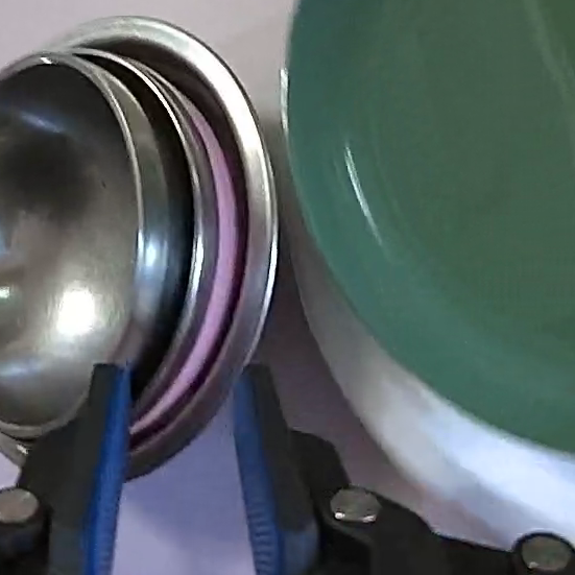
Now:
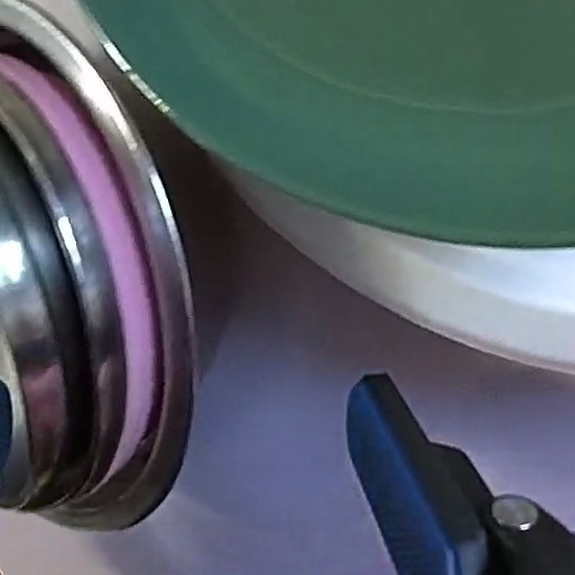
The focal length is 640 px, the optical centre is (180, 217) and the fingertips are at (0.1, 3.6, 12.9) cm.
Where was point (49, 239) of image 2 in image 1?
[181, 259]
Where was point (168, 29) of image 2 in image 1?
[338, 158]
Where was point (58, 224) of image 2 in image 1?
[195, 253]
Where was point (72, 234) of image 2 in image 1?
[201, 265]
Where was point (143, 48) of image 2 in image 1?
[313, 159]
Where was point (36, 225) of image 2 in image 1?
[180, 250]
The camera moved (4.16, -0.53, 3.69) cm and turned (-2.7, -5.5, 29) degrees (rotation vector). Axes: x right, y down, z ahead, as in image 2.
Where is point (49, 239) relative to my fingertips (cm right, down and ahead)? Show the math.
Match in image 1: (181, 259)
Lens distortion: small
With the camera's turn undone = (181, 259) rotated by (2.7, 5.5, -29) degrees = (253, 209)
Shift in x = 253 − 49 = 204 px
Pixels from centre = 253 − 180 = 73 px
Depth = (focal length × move right − pixels from centre × move ahead) ÷ shift = (640 × 4.16 − 73 × 3.69) ÷ 204 = (2662.4 − 269.37) ÷ 204 = 2393.03 ÷ 204 = 11.7 cm
Right of the camera = (x − centre x) × depth ÷ focal length = (49 − 180) × 11.7 ÷ 640 = -2.4 cm
Down from the camera = (y − centre y) × depth ÷ focal length = (239 − 217) × 11.7 ÷ 640 = 0.4 cm
From the fingertips = (right, down, depth) − fingertips = (-2.4, 0.4, 11.7) − (0.1, 3.6, 12.9) = (-2.5, -3.2, -1.2) cm
Between the fingers? no
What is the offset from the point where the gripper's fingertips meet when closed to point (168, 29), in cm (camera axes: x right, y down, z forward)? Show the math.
Match in image 1: (338, 158)
Lens distortion: small
With the camera's turn undone = (338, 158) rotated by (2.7, 5.5, -29) degrees = (346, 39)
Shift in x = 346 − 168 = 178 px
Pixels from centre = 346 − 180 = 166 px
Depth = (focal length × move right − pixels from centre × move ahead) ÷ shift = (640 × 4.16 − 166 × 3.69) ÷ 178 = (2662.4 − 612.54) ÷ 178 = 2049.86 ÷ 178 = 11.5 cm
Right of the camera = (x − centre x) × depth ÷ focal length = (168 − 180) × 11.5 ÷ 640 = -0.2 cm
Down from the camera = (y − centre y) × depth ÷ focal length = (29 − 217) × 11.5 ÷ 640 = -3.4 cm
From the fingertips = (right, down, depth) − fingertips = (-0.2, -3.4, 11.5) − (0.1, 3.6, 12.9) = (-0.3, -7.0, -1.4) cm
Between the fingers? no
